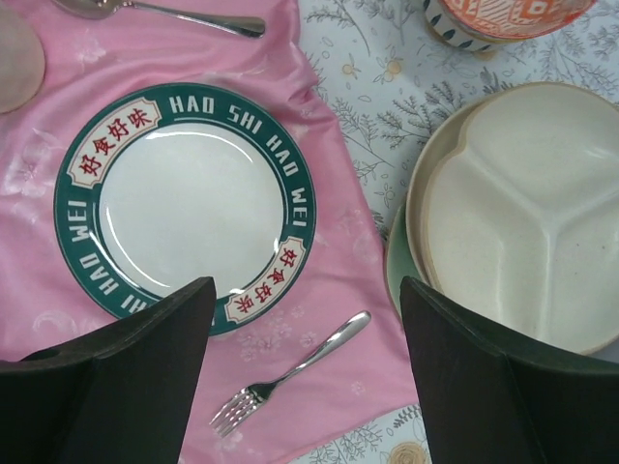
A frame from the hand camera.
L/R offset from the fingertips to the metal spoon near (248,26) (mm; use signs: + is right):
-51
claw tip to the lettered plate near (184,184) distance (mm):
200
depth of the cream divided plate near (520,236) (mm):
282
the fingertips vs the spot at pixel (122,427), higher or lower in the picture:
higher
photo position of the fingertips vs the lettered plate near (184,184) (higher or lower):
lower
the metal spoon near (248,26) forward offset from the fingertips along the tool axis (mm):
254
